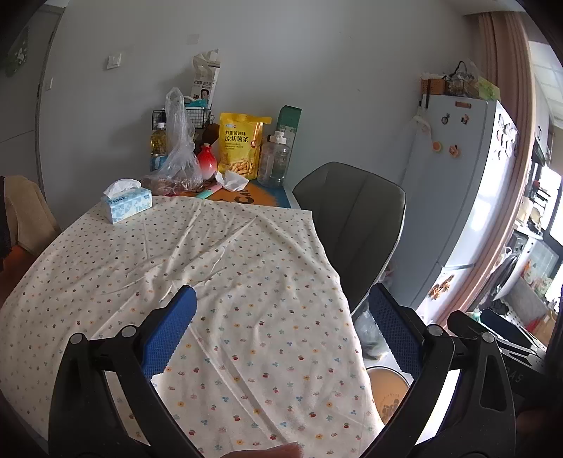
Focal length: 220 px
The distance between the lens and the spot at <217, 204> is 621 millimetres.
Along the camera's viewing axis, the spot at <246, 228> is 541 millimetres out.
The distance of the spot at <132, 318> from the spot at <439, 221> is about 1186 millimetres.
In terms of distance to the camera, between the spot at <424, 101> and the spot at <132, 318> the larger belongs to the spot at <424, 101>.
The spot at <439, 221> lies at roughly 860 millimetres from the camera.
From where the picture was taken, the spot at <453, 266> is about 838 millimetres away.
Along the camera's viewing axis, the spot at <146, 379> is 44 millimetres out.
